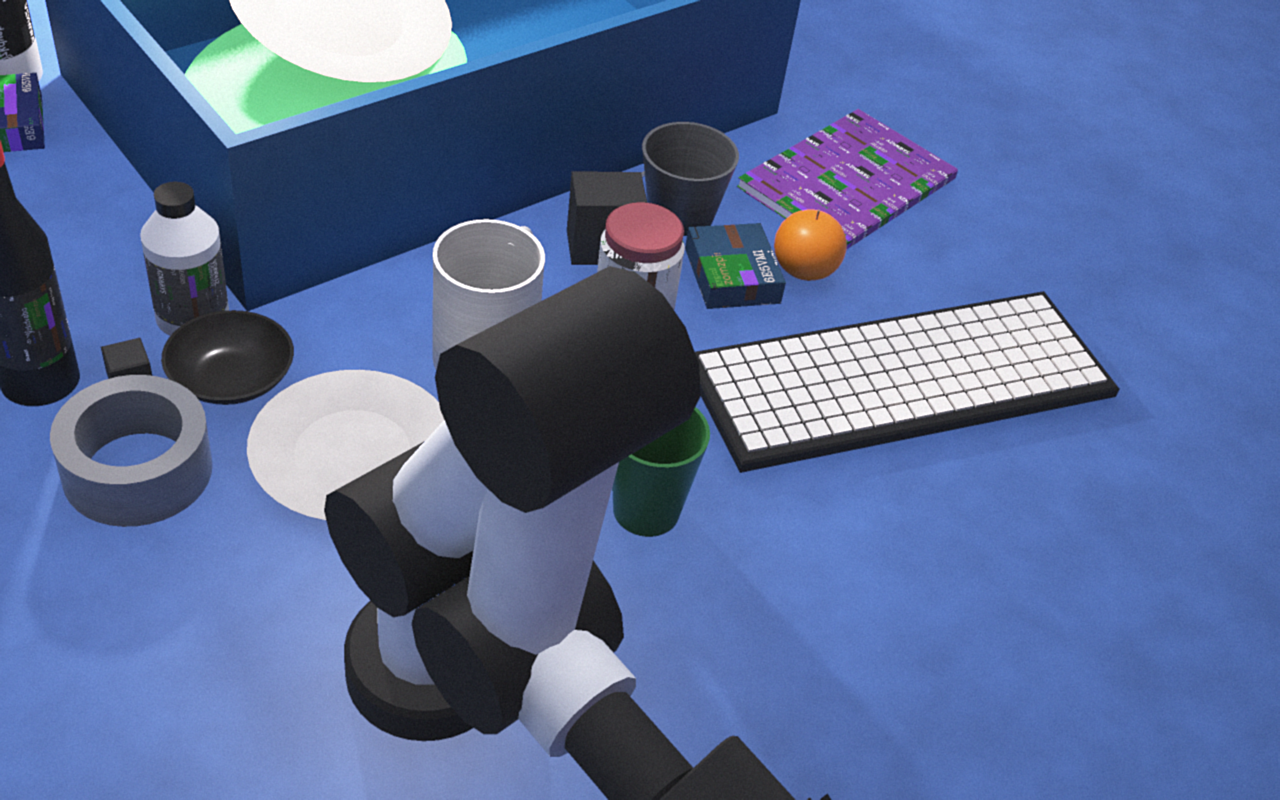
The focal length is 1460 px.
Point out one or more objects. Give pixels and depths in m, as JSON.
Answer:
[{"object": "box", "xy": [596, 207], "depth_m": 1.277}, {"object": "bowl", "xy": [228, 356], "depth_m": 1.193}]

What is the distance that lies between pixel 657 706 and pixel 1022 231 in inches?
26.36

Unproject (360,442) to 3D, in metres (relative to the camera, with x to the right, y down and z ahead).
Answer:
(-0.219, 0.033, 1.143)

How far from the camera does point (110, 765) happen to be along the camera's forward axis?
0.936 m

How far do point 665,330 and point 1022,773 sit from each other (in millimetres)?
504

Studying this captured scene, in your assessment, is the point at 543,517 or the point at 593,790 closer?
the point at 543,517

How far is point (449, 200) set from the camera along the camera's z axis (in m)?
1.303

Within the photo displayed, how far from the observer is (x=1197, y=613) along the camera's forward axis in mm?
1117

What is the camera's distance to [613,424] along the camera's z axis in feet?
2.165

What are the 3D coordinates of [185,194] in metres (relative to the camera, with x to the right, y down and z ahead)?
(-0.354, -0.160, 1.136)

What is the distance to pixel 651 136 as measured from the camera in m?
1.349

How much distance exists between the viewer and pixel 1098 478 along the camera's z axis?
1.206 metres

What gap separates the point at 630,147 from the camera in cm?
141.2

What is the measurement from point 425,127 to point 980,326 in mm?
515

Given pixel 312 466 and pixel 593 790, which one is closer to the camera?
pixel 593 790

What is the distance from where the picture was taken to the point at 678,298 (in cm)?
130.7

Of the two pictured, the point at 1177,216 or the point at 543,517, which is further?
the point at 1177,216

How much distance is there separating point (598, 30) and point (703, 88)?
0.171 m
